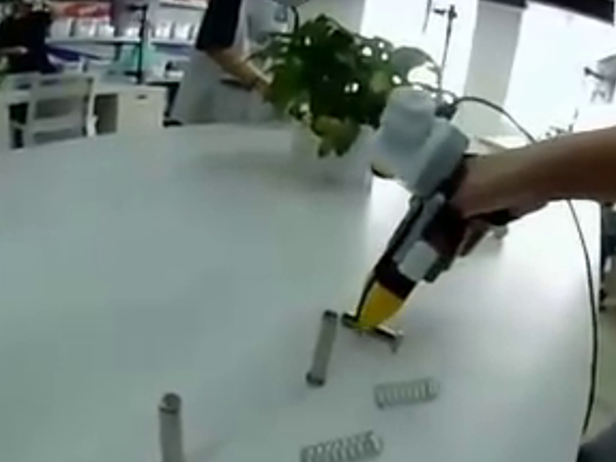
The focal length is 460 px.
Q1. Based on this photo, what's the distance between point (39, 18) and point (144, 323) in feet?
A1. ~14.9 feet

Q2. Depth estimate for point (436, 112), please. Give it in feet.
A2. ~1.1 feet

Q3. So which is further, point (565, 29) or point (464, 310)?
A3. Point (565, 29)

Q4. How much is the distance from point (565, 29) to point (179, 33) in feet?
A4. ~13.3 feet

